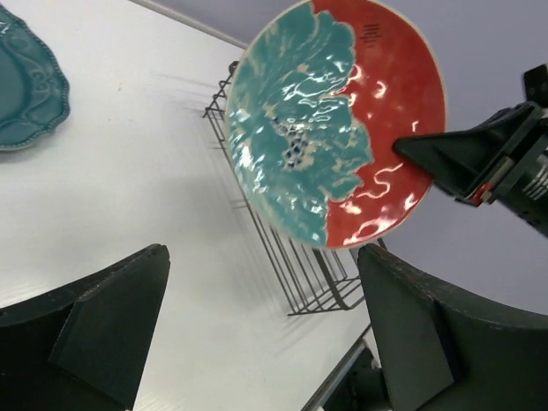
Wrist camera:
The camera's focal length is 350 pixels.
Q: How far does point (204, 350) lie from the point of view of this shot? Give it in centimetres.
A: About 39.5 cm
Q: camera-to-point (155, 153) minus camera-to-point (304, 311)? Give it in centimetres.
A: About -9.5 cm
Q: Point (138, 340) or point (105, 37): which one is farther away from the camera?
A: Point (105, 37)
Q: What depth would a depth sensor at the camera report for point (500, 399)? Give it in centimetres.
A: About 6.0 cm
